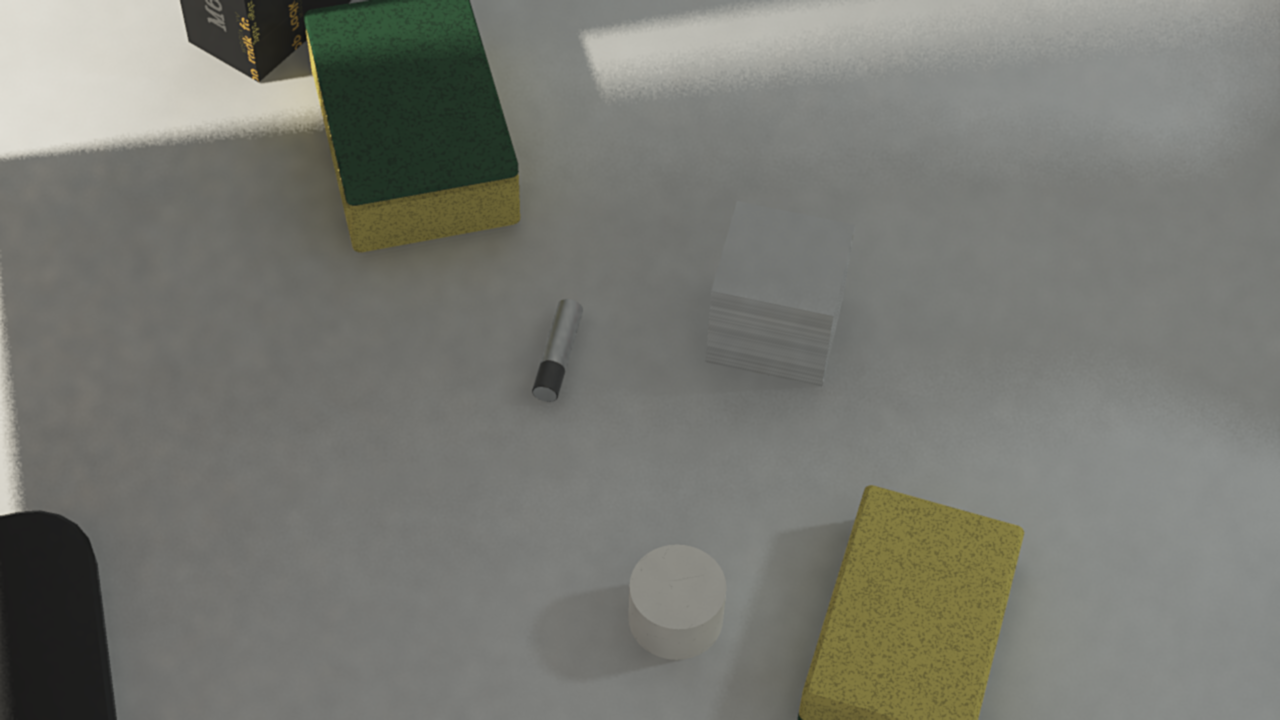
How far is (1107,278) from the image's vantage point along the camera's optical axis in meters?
0.87

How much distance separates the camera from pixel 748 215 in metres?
0.82

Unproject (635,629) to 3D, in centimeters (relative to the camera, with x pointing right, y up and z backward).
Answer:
(-0.2, -9.7, -76.1)

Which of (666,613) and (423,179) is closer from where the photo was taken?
(666,613)

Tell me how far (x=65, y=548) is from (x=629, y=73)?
0.32 metres

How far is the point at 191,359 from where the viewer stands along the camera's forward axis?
83.4 cm

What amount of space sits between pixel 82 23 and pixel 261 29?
0.10m

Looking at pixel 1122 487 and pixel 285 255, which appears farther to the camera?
pixel 285 255

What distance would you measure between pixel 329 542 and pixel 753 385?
176mm

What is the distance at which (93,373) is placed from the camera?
32.65 inches

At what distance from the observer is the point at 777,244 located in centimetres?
81.6

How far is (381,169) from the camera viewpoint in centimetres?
84.6

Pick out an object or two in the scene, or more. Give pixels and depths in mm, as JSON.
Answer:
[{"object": "sponge", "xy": [412, 121], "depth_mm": 862}]

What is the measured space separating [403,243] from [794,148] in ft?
0.57

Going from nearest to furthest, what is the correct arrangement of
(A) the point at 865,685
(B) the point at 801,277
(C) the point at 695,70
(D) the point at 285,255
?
(A) the point at 865,685 < (B) the point at 801,277 < (D) the point at 285,255 < (C) the point at 695,70

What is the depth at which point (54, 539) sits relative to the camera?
0.77m

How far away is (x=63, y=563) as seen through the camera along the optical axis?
768mm

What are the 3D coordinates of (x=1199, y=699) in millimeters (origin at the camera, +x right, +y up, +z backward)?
(200, -121, -757)
